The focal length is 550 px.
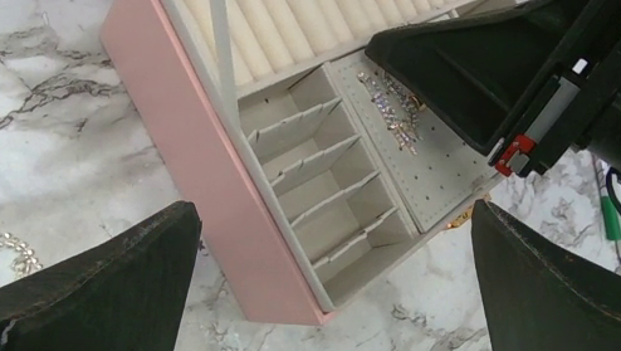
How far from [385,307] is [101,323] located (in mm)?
270

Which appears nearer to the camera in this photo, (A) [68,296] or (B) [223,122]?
(A) [68,296]

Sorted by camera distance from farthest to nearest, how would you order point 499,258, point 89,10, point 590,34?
point 89,10 → point 590,34 → point 499,258

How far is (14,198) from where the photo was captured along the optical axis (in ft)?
0.846

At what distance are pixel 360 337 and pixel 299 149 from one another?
0.421 feet

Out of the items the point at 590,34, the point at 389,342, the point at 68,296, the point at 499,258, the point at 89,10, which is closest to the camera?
the point at 68,296

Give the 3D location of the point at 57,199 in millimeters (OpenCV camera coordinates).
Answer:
(-118, 11, 267)

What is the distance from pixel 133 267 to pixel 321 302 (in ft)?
0.433

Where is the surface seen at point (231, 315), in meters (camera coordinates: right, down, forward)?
(-0.040, 0.073, 0.298)

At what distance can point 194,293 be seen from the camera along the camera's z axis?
0.290 meters

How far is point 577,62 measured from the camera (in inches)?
8.11

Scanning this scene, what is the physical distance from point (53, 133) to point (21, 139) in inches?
0.52

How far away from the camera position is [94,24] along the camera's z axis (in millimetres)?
290

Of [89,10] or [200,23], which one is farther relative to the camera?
[89,10]

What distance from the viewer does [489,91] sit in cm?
23.5

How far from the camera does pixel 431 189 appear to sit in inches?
10.90

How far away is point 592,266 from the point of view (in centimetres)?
9.5

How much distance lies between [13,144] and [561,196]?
409 millimetres

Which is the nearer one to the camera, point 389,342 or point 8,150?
point 8,150

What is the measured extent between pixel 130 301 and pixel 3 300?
0.025 meters

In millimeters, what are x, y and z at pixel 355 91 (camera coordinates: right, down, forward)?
(23, -42, 270)

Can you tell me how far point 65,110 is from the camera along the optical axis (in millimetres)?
276

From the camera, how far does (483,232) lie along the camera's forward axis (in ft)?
0.436
